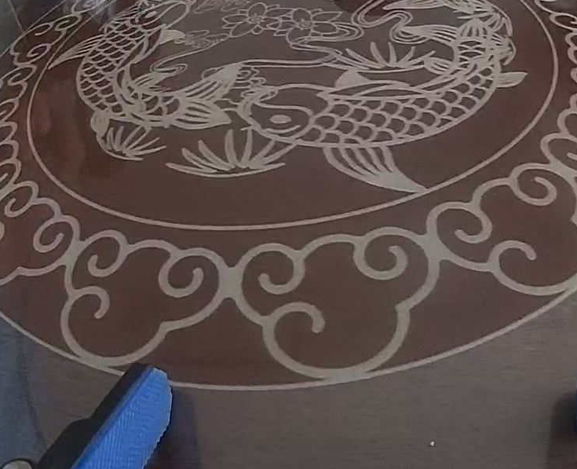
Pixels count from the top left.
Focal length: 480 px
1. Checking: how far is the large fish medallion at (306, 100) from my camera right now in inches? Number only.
7.4
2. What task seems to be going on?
No clear task is visible; the gripper is just over a decorated surface and isn't seen holding anything.
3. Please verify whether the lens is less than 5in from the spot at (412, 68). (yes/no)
No.
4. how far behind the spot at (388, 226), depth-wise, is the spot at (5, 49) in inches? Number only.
4.9
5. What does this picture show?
A dark brown surface decorated with a round design of fish, flowers and a scrolling cloud-like border, with a blue-padded gripper finger at the lower edge.
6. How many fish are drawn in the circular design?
Two fish
